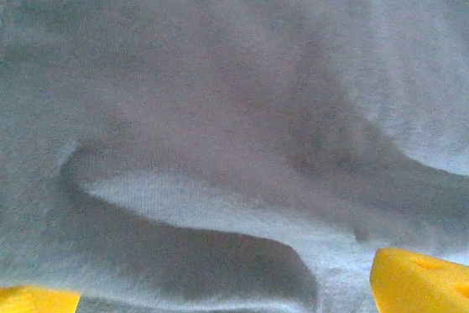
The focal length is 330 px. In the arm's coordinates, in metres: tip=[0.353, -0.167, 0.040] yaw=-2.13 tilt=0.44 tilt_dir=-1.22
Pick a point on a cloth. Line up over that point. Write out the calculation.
Cloth: pixel (205, 123)
Spot straight below the gripper: (213, 246)
Offset right in the picture ≈ -0.001 m
Offset up in the picture ≈ 0.039 m
Picture right, in the arm's axes = (cos(yaw), sin(yaw)) = (cos(-2.13), sin(-2.13)) = (-0.531, -0.848)
Picture up, in the arm's axes = (-sin(yaw), cos(yaw)) = (0.848, -0.531)
Move = offset right * picture right + offset up * picture up = -0.001 * (-0.531, -0.848) + 0.039 * (0.848, -0.531) = (0.034, -0.020) m
New position = tip + move = (0.353, -0.167) + (0.034, -0.020) = (0.387, -0.187) m
Length of the move = sqrt(0.034^2 + (-0.020)^2) = 0.039 m
Lined up to begin with (within 0.02 m)? 0.039 >= 0.02, so no
